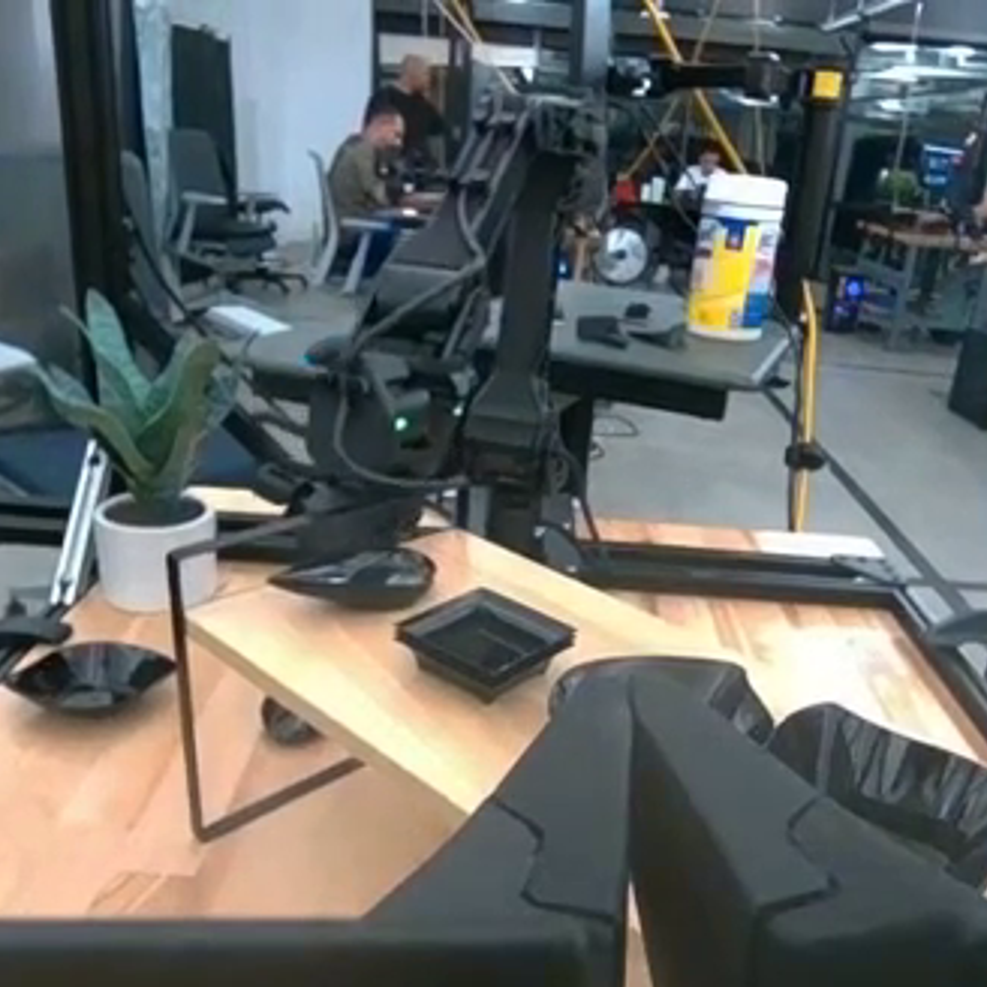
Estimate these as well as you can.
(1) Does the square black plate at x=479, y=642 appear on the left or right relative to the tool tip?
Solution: Left
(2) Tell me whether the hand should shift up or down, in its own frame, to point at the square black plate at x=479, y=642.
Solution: Down
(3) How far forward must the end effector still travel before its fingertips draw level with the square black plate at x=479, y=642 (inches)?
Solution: 12.4 in
